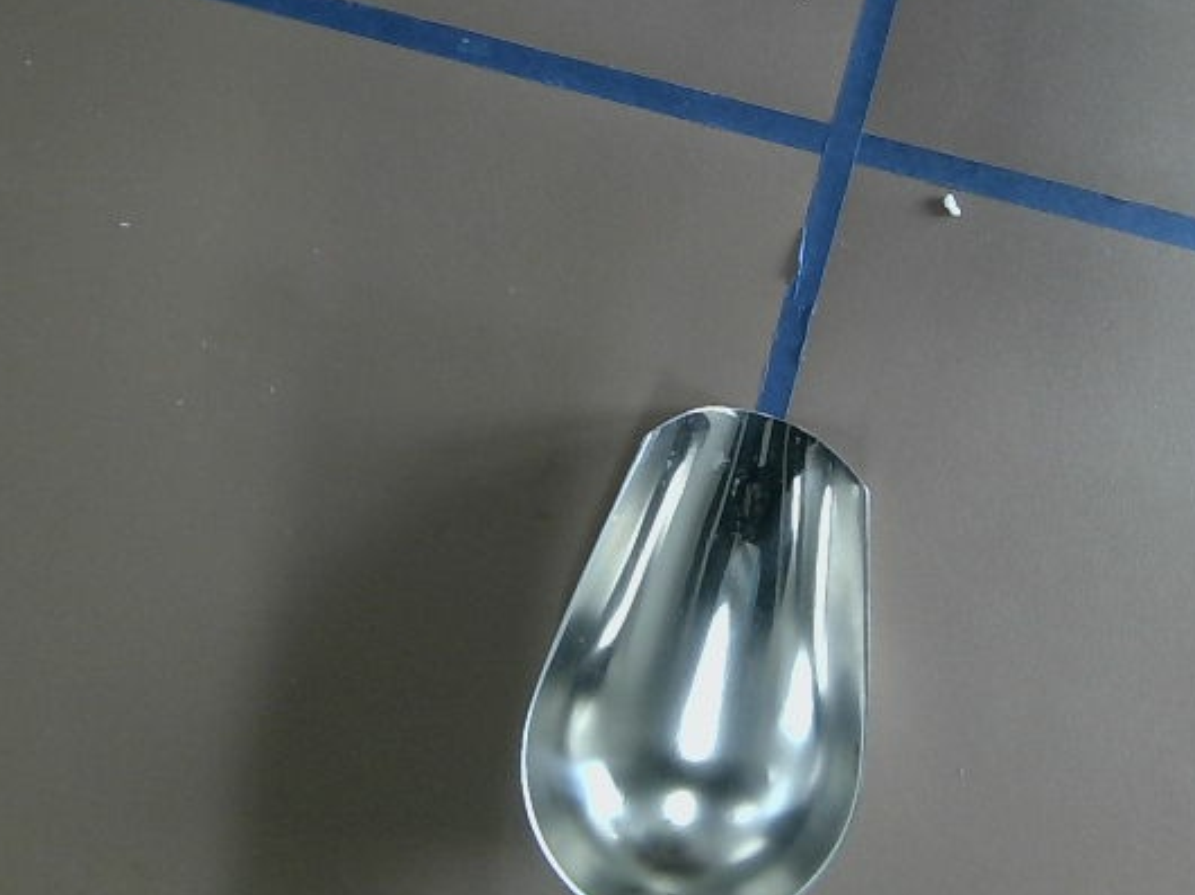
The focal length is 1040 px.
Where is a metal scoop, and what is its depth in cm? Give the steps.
Position in the image: (697, 709)
Edges: (549, 657), (864, 665)
Apparent size = √((864 - 549)² + (665 - 657)²) = 315 px
Physical size ≈ 9.7 cm
Depth = focal length · physical size / apparent size = 1040 · 9.7 / 315 = 32.0 cm
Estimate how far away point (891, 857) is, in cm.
34.1
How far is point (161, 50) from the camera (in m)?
0.330
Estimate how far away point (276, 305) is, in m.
0.334
